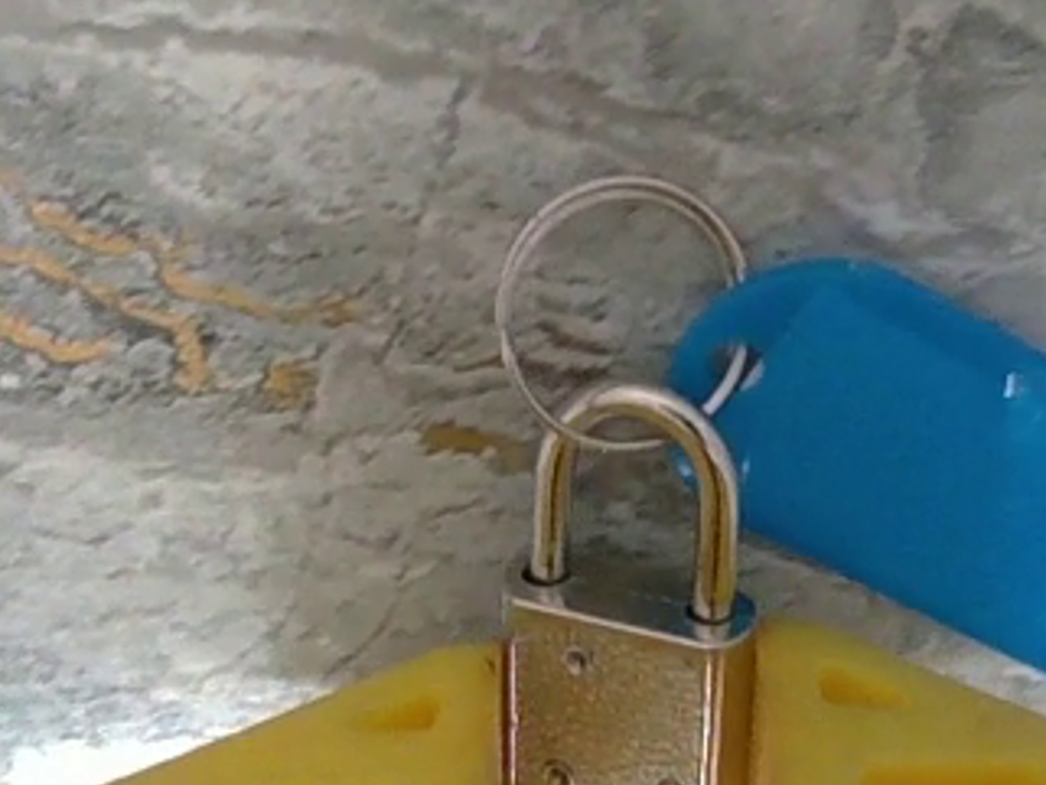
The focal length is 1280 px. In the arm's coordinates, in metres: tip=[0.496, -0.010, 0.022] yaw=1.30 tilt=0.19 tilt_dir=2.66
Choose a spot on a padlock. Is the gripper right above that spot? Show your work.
Padlock: pixel (614, 727)
Spot straight below the gripper: (624, 701)
Gap right in the image ≈ -0.001 m
Gap up in the image ≈ 0.001 m
Image right, in the arm's axes = (cos(yaw), sin(yaw)) = (cos(1.30), sin(1.30)) = (0.267, 0.964)
Image up, in the arm's axes = (-sin(yaw), cos(yaw)) = (-0.964, 0.267)
Move = gap right × image right + gap up × image up = -0.001 × (0.267, 0.964) + 0.001 × (-0.964, 0.267) = (-0.001, -0.001) m
Target = tip + move = (0.496, -0.010) + (-0.001, -0.001) = (0.495, -0.011) m
Length of the move = √((-0.001)² + (-0.001)²) = 0.001 m
Lined up (within 0.02 m)? 0.001 < 0.02, so yes
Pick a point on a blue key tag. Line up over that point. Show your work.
Blue key tag: pixel (982, 473)
Spot straight below the gripper: (624, 701)
Gap right in the image ≈ 0.025 m
Gap up in the image ≈ 0.017 m
Image right, in the arm's axes = (cos(yaw), sin(yaw)) = (cos(1.30), sin(1.30)) = (0.267, 0.964)
Image up, in the arm's axes = (-sin(yaw), cos(yaw)) = (-0.964, 0.267)
Move = gap right × image right + gap up × image up = 0.025 × (0.267, 0.964) + 0.017 × (-0.964, 0.267) = (-0.010, 0.029) m
Target = tip + move = (0.496, -0.010) + (-0.010, 0.029) = (0.486, 0.019) m
Length of the move = √((-0.010)² + 0.029²) = 0.031 m
Lined up before moving (within 0.02 m)? 0.031 ≥ 0.02, so no
